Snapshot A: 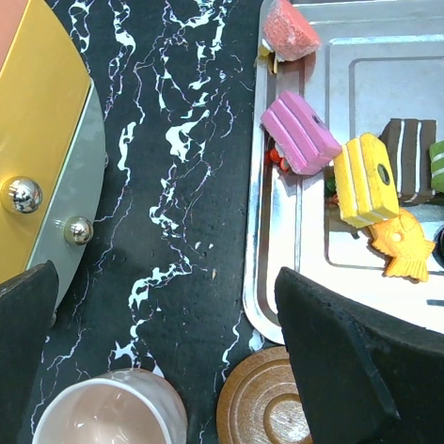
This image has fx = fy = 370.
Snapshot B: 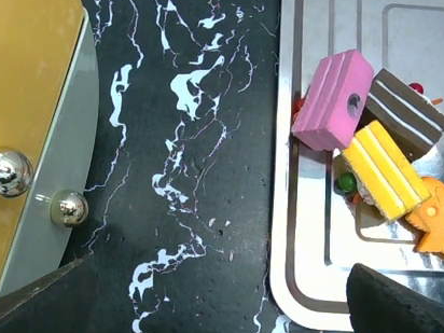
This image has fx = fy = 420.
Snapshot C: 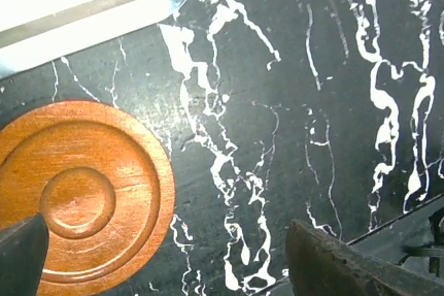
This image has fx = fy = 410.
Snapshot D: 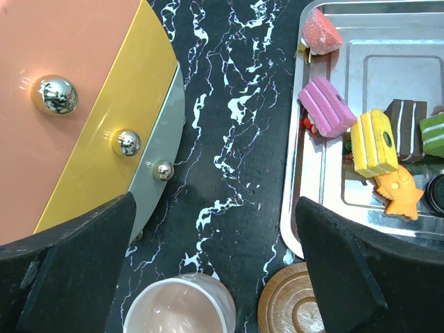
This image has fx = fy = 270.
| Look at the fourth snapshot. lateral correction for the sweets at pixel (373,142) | right |
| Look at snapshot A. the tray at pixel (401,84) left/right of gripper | right |
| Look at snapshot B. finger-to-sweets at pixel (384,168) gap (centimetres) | 18.2 |
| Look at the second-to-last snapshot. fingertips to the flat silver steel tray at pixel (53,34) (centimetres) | 11.1 |
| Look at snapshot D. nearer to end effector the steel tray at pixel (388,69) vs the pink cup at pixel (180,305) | pink cup |
